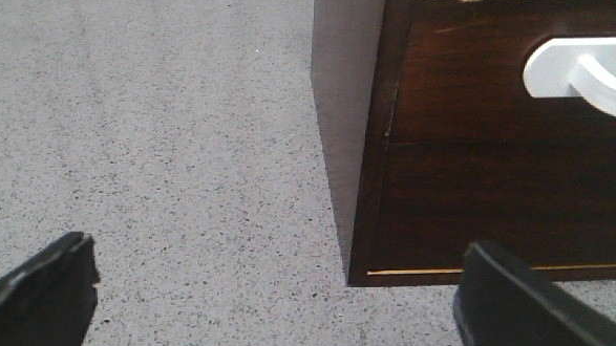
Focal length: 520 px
Horizontally, the white handle is offset from the gripper to the right.
In the gripper's forward direction, the gap from the tips to the white handle measures 127 mm.
In the gripper frame, the vertical correction needed to align with the white handle is 15 mm up.
